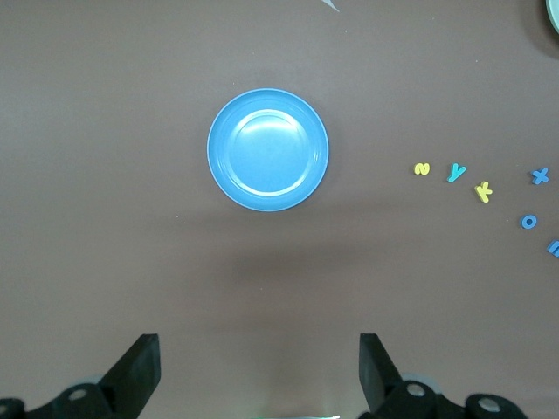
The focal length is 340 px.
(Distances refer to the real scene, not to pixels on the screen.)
(1) Measure the straight-line distance from the point at (392, 369) to the point at (410, 221).
Solution: Approx. 51.5 centimeters
(2) please estimate depth for the point at (65, 312)
Solution: Approx. 64.0 centimeters
(3) How far is the point at (410, 221) from where the picture was taken?
Solution: Approx. 59.5 centimeters
(4) Which one is more in the foreground, the point at (502, 213) or the point at (392, 369)?
Solution: The point at (392, 369)
